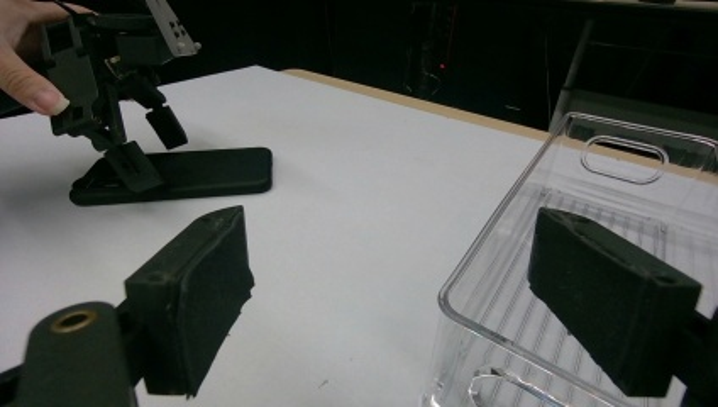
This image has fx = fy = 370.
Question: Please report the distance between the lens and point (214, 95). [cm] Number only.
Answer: 54.7

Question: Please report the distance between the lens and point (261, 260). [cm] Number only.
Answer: 25.5

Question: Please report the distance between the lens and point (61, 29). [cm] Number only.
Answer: 25.5

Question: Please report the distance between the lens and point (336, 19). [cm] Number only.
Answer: 163.4

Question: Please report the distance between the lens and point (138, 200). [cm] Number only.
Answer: 30.8

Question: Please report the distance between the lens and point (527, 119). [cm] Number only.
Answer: 192.9

